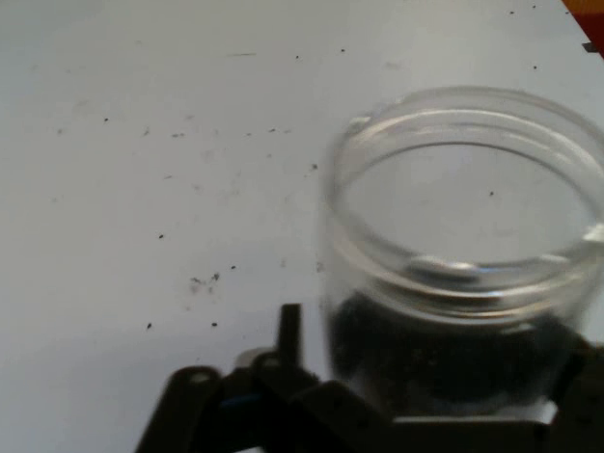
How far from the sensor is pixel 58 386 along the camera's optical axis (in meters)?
0.301

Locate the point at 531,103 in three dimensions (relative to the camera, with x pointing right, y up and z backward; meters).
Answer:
(0.172, 0.093, -0.442)

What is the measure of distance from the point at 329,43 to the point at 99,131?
0.711 feet

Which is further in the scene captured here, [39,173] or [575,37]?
[575,37]

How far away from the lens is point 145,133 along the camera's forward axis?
0.452 m

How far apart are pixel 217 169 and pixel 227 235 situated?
0.068m

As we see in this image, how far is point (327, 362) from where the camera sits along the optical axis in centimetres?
29.7

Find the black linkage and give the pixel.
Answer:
[284, 409]

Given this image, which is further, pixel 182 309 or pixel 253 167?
pixel 253 167

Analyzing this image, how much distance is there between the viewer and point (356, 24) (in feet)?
1.809

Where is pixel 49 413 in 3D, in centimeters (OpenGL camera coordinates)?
(-12.4, -9.3, -29.1)

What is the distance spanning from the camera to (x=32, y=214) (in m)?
0.395

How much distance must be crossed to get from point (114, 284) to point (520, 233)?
0.790 feet

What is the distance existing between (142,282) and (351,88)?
0.781ft

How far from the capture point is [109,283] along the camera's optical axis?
34.7cm

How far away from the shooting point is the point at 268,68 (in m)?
0.507

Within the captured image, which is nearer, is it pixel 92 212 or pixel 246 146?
pixel 92 212

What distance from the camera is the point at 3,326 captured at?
331 millimetres
